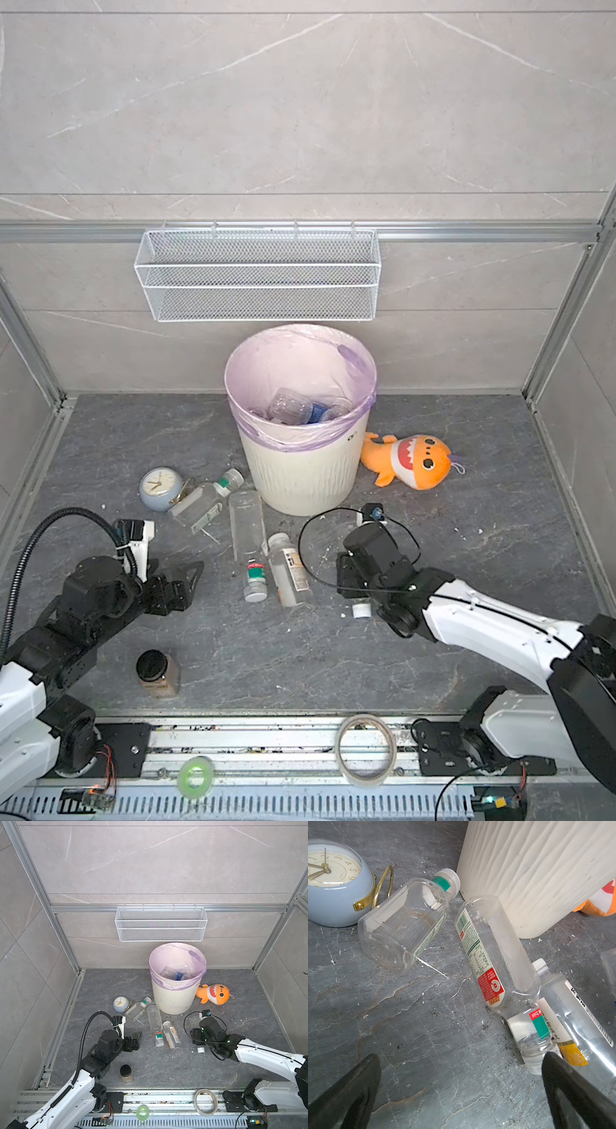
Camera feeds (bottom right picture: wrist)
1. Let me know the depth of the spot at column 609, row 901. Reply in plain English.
Estimated at 37.2 cm.
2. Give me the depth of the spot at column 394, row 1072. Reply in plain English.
The depth is 16.9 cm.
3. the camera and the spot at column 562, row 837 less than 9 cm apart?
Nope.
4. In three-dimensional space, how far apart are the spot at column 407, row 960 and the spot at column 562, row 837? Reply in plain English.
roughly 19.7 cm
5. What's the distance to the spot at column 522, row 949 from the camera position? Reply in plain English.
It's roughly 21.1 cm from the lens.
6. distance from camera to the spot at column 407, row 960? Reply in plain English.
I'd say 17.8 cm.
